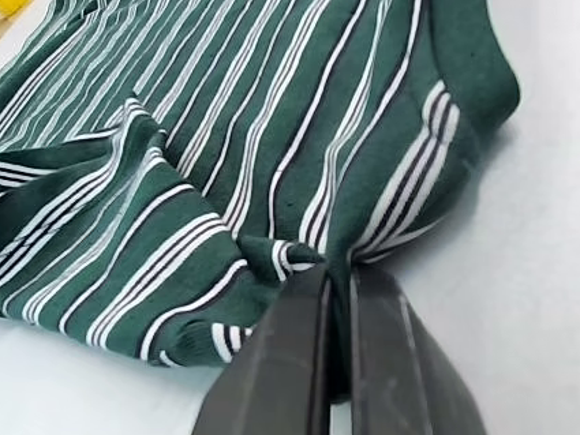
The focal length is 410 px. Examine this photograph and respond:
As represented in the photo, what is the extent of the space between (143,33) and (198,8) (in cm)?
4.8

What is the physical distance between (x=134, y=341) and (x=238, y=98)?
0.10 meters

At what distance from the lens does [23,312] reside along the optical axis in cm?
17.1

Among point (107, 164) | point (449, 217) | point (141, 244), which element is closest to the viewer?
point (449, 217)

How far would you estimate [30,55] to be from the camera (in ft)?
1.30

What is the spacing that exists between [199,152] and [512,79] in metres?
0.12

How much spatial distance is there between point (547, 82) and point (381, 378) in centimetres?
11.6

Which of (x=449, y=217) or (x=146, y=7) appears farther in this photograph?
(x=146, y=7)

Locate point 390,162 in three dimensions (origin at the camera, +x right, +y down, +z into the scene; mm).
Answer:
(25, -14, 102)

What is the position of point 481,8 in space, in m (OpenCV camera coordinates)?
(0.056, -0.061, 0.119)

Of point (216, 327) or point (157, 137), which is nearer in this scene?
point (216, 327)

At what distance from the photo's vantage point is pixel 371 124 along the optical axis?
11.5 cm

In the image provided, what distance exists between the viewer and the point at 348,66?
0.15m

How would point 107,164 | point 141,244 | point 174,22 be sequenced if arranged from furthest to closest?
point 174,22 → point 107,164 → point 141,244

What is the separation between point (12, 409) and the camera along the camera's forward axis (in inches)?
7.00

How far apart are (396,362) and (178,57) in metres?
0.23

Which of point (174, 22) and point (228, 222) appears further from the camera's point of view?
point (174, 22)

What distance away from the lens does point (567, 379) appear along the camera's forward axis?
83 millimetres

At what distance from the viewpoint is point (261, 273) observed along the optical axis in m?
0.12

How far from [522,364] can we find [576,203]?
44 millimetres

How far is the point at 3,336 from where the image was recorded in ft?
0.65

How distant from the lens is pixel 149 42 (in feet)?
0.90

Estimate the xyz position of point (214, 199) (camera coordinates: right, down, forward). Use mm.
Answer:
(-26, -6, 150)
